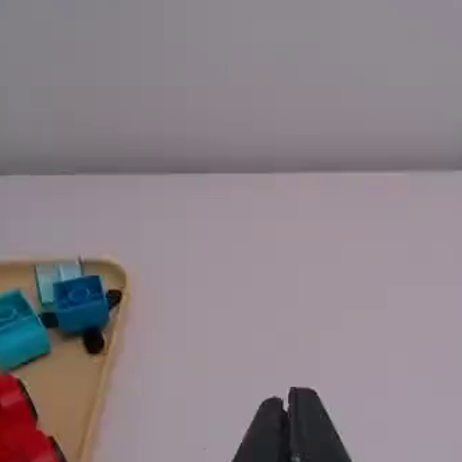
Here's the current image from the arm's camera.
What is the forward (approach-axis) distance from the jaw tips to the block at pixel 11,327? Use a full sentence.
Ignoring sideways offset, the block at pixel 11,327 is ahead of the fingertips along the gripper's pointing direction by 0.207 m.
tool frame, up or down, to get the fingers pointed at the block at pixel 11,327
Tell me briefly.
It's down.
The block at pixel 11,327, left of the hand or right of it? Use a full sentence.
The lateral correction needed for the block at pixel 11,327 is to the left.
